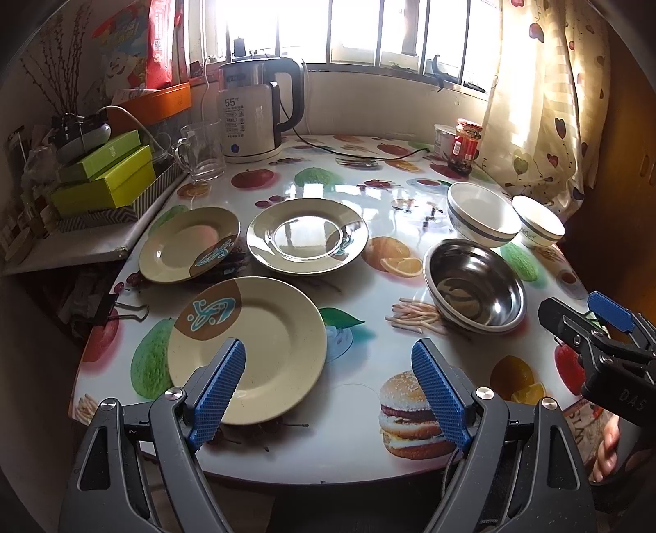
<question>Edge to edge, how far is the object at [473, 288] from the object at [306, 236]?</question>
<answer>About 7 centimeters.</answer>
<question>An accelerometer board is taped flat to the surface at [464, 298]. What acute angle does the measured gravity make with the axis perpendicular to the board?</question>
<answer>About 4 deg.</answer>
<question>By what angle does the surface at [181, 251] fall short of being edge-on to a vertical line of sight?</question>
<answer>About 90 deg.</answer>
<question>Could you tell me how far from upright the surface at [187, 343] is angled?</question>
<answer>About 70 deg.</answer>
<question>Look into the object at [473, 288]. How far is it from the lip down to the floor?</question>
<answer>About 4 centimeters.</answer>
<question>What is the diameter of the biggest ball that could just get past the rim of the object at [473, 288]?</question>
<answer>About 12 centimeters.</answer>
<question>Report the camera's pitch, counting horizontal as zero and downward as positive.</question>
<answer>About 45 deg.</answer>
